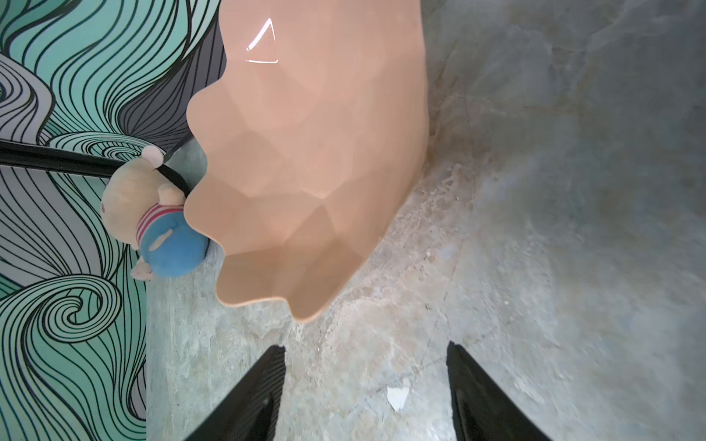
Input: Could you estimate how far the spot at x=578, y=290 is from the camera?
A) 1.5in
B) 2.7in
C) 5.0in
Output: C) 5.0in
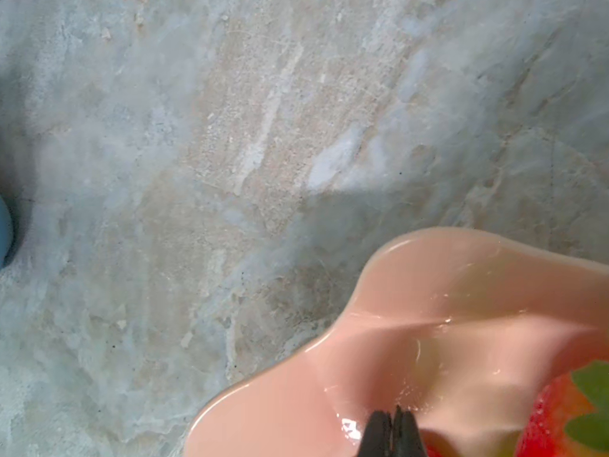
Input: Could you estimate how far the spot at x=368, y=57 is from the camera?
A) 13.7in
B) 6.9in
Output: B) 6.9in
